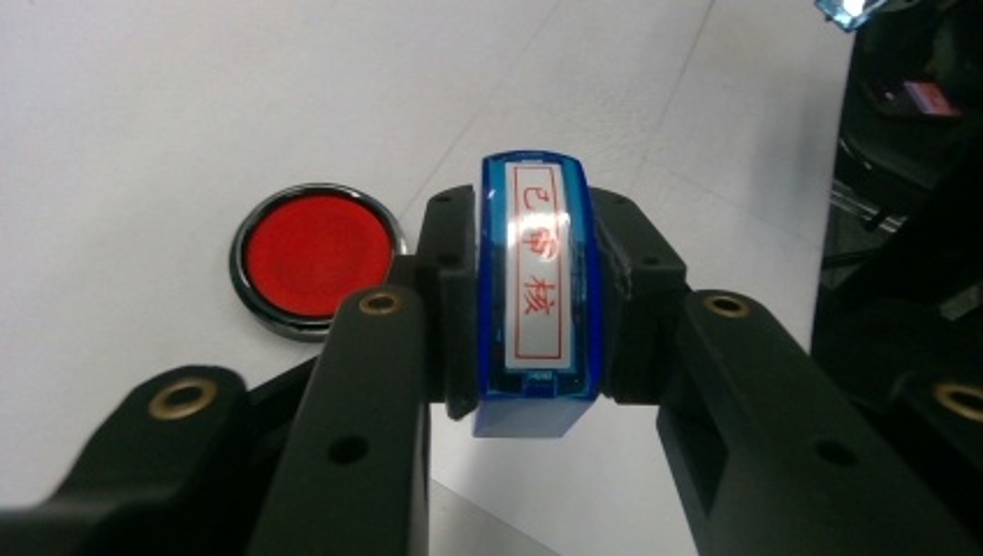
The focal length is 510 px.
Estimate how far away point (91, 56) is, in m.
0.243
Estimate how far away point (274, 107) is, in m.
0.248
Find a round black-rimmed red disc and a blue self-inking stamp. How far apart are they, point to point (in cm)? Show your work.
Round black-rimmed red disc: pixel (318, 237), depth ≈ 20.6 cm
Blue self-inking stamp: pixel (536, 258), depth ≈ 9.2 cm
Difference in the image plane ≈ 8.0 cm
Depth difference = 20.6 − 9.2 = 11.4 cm
Straight-line distance = √(difference in the image plane² + depth difference²) = √(8.0² + 11.4²) = 13.9 cm
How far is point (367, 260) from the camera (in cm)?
20.6
